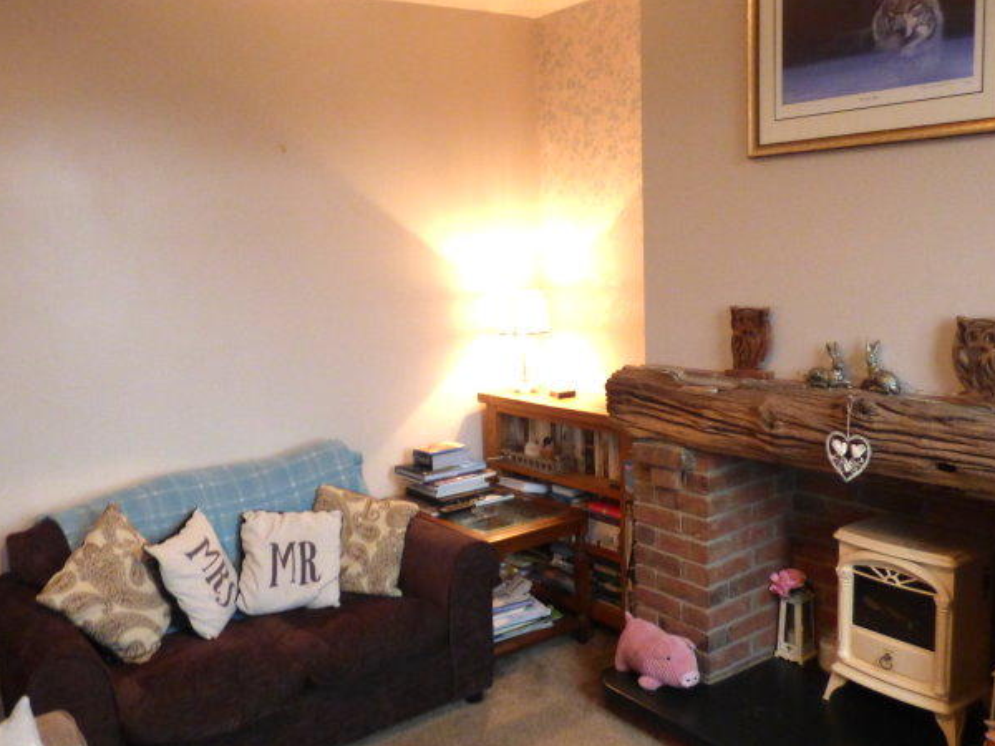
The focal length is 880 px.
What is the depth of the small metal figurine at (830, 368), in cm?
245.0
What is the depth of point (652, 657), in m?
2.87
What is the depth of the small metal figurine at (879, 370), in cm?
232.8
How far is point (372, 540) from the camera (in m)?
3.02
